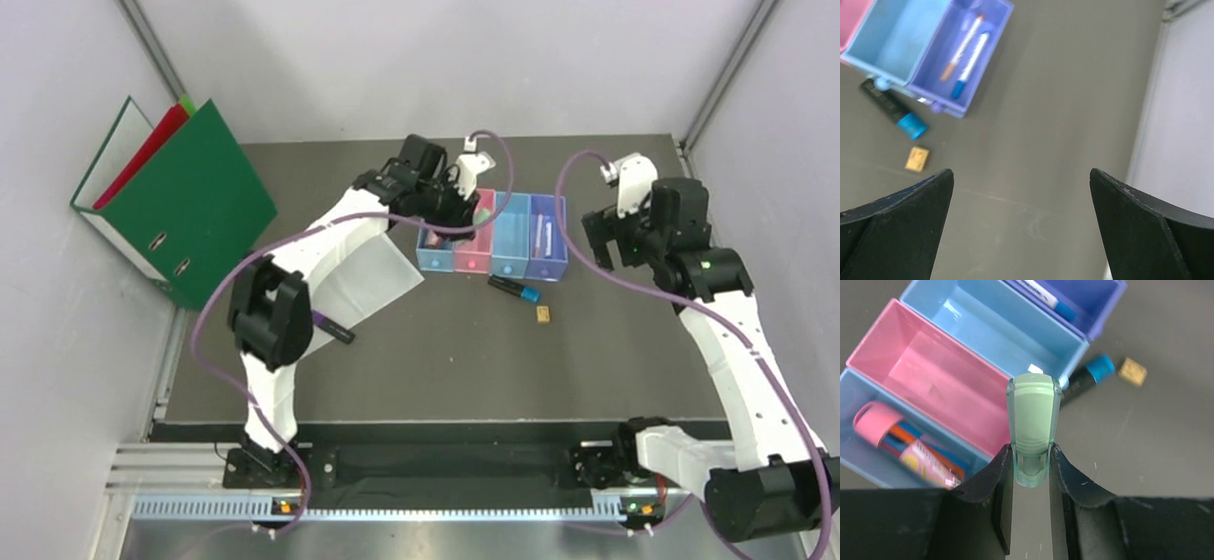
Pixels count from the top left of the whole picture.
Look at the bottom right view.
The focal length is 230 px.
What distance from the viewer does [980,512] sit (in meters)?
0.05

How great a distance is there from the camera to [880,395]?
0.863 ft

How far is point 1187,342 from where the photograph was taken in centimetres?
32.9

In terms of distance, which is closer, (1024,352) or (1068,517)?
(1068,517)

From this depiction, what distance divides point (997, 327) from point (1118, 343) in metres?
0.17

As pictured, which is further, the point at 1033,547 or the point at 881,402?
the point at 1033,547

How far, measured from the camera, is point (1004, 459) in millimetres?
115

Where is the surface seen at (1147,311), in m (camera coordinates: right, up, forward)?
(0.167, 0.154, 0.320)

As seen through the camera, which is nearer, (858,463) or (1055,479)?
(1055,479)

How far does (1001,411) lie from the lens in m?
0.29

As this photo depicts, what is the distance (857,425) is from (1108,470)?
0.989ft

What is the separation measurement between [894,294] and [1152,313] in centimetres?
34.2

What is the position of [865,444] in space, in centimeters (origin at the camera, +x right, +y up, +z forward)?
(-18.0, -2.6, 24.6)

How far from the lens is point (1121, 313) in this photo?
1.032 feet

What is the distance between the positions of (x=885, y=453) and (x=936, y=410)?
0.07m

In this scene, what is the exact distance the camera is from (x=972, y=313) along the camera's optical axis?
0.923ft

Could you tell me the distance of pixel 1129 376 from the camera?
1.000 ft
